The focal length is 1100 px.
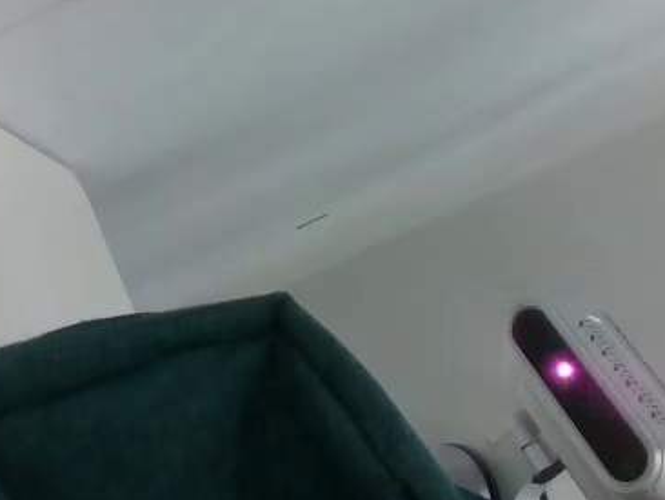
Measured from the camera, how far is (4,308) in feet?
2.046

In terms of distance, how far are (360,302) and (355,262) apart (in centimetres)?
6.0

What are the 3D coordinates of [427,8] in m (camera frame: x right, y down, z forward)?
(0.072, -0.184, 0.854)

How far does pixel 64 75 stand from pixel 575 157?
1.040 meters

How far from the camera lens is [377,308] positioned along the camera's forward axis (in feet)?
5.335

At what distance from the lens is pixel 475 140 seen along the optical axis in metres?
1.285

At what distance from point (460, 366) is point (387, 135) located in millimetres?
580

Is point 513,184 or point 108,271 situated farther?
point 513,184

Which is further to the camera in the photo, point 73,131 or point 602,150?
point 602,150

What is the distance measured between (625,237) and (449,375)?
0.319m

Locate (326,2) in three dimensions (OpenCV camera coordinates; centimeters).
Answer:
(-0.5, -17.0, 76.9)

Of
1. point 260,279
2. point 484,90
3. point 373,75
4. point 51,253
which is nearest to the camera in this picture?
point 51,253

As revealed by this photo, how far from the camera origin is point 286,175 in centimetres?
111.4

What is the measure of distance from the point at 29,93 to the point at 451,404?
1.024 meters

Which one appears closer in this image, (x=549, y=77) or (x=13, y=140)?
(x=13, y=140)

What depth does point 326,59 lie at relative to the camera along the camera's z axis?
866 mm

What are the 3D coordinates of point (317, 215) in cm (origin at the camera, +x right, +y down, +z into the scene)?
(-1.8, -4.1, 131.5)

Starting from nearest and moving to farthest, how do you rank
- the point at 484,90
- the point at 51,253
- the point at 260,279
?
the point at 51,253
the point at 484,90
the point at 260,279

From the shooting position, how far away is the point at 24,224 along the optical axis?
0.711 m

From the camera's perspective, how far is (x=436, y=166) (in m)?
1.323

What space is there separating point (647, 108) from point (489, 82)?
49.5 cm

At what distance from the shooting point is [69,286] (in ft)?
2.449

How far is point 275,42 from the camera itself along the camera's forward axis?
0.798 metres
